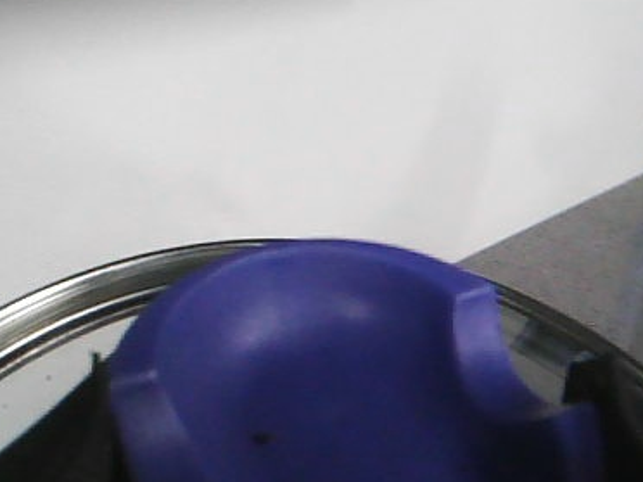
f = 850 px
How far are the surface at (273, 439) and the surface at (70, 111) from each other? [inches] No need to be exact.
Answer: Just about 12 inches.
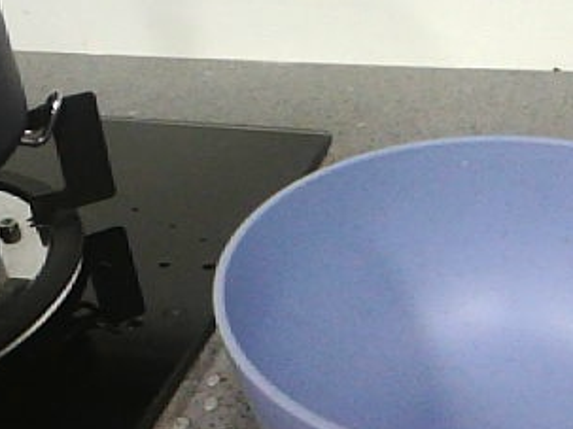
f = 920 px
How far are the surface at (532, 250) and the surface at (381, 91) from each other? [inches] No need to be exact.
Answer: Just about 9 inches.
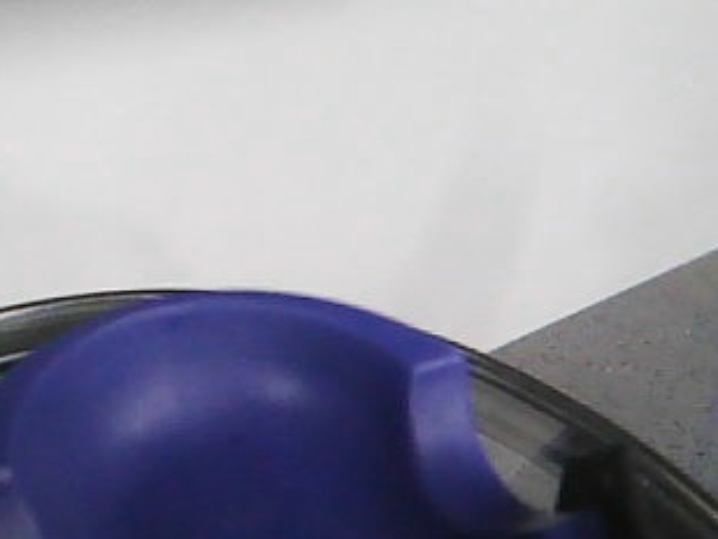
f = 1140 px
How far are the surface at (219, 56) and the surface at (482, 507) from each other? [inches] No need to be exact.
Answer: Just about 14 inches.
